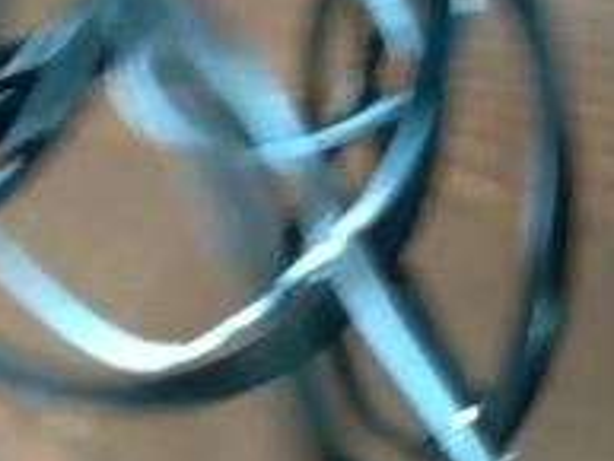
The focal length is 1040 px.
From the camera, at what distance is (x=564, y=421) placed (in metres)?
0.359

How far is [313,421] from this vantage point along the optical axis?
1.555 feet

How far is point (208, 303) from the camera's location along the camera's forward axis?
0.600 m

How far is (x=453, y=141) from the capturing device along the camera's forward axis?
49.2cm

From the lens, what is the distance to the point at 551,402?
36.7cm

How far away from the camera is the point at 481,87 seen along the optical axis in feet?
1.625

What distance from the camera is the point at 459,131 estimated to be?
49.2 cm

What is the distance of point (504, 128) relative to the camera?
467 millimetres

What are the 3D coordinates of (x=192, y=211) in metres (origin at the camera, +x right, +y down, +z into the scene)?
(-0.066, -0.012, 0.670)

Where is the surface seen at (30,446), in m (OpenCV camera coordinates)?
(-0.162, 0.132, 0.682)

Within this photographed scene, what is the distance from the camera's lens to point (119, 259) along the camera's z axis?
2.356 ft

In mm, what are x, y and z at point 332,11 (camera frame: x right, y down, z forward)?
(19, -138, 661)
